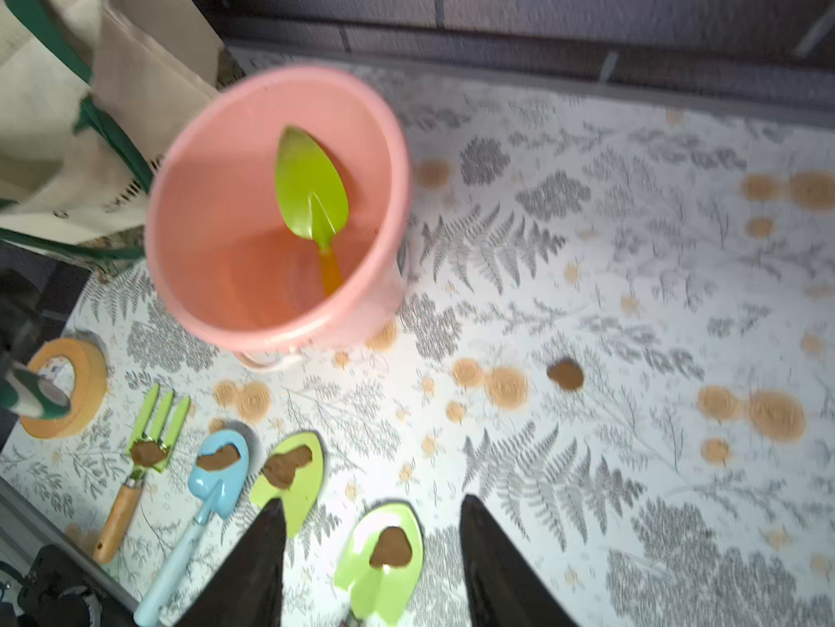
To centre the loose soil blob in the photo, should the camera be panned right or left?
Right.

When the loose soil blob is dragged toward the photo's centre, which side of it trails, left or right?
Right.

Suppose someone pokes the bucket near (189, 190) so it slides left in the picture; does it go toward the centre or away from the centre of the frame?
Away from the centre.

